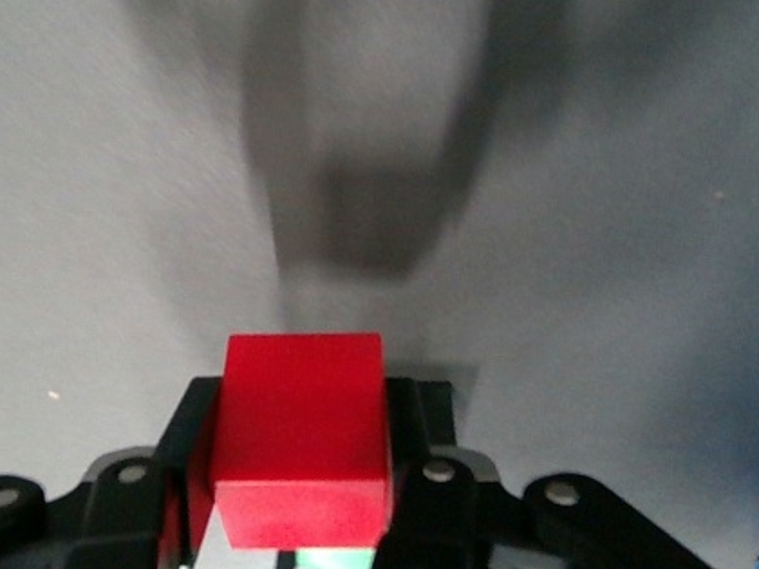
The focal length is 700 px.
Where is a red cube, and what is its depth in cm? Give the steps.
Position in the image: (302, 436)
Opposite edges: (300, 335), (300, 548)
Size in the image = 548 − 335 = 213 px
True size ≈ 4.4 cm
Distance = focal length × true size ÷ size in the image = 700 × 4.4 ÷ 213 = 14.5 cm
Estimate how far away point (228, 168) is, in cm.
16.6
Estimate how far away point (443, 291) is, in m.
0.200
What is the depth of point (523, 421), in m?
0.253
